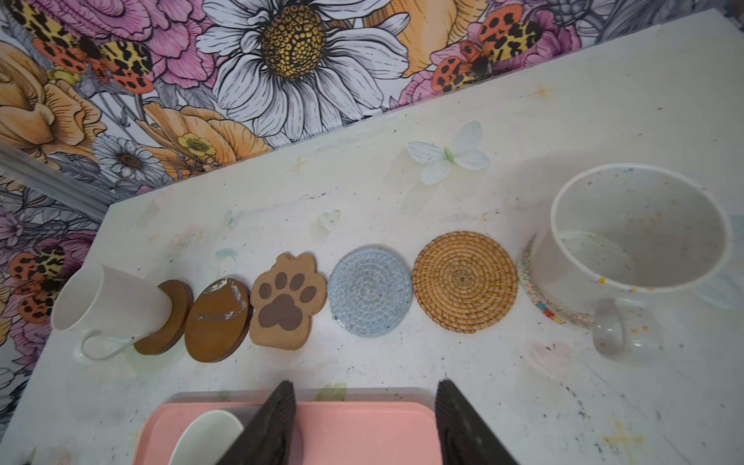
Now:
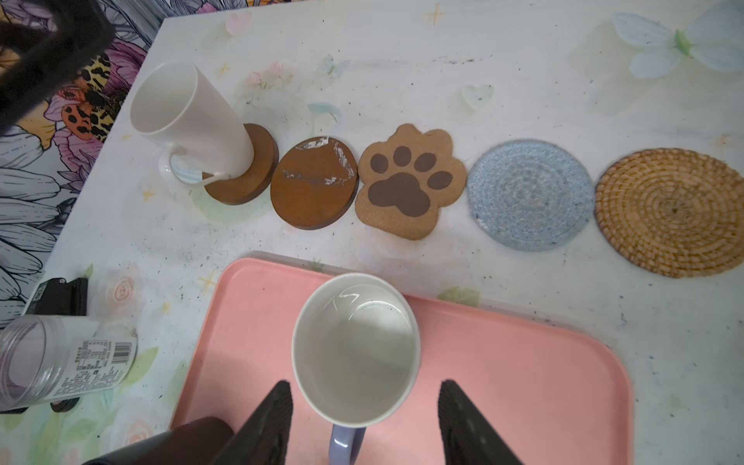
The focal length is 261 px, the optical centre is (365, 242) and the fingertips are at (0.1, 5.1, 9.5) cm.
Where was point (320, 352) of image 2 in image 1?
out of view
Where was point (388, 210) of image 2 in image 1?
[273, 329]
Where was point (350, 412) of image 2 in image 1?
out of view
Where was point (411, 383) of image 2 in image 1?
out of view
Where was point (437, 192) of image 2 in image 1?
[306, 305]
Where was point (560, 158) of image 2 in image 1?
[385, 256]
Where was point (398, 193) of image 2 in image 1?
[279, 313]
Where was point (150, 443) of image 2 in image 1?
out of view
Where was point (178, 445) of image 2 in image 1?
out of view
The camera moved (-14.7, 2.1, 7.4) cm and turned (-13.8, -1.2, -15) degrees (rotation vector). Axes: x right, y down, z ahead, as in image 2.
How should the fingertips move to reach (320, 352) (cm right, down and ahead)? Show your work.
In image 1: out of view, so can't triangulate
Depth ≈ 20.0 cm
Right of the camera ≈ -3.4 cm
Down from the camera ≈ 7.9 cm
Offset = (right, down, depth) − fingertips = (-3.4, 7.9, 20.0) − (0.1, 5.1, 9.5) = (-3.5, 2.8, 10.5) cm
Between the fingers? no
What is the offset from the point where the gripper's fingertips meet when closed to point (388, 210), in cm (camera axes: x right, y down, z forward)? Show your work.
In image 1: (273, 329)
Lens distortion: small
Corrected for the turn = (273, 329) rotated by (13.8, 1.2, 15) degrees = (272, 239)
Shift in x = 272 − 388 = -116 px
Pixels from centre = 272 − 365 = -93 px
Depth = (focal length × move right − pixels from centre × move ahead) ÷ shift = (261 × (-14.7) − (-93) × 7.4) ÷ (-116) = (-3836.7 − (-688.2)) ÷ (-116) = -3148.5 ÷ (-116) = 27.1 cm
Right of the camera ≈ 2.4 cm
Down from the camera ≈ -3.1 cm
Offset = (right, down, depth) − fingertips = (2.4, -3.1, 27.1) − (0.1, 5.1, 9.5) = (2.3, -8.2, 17.6) cm
Between the fingers? no
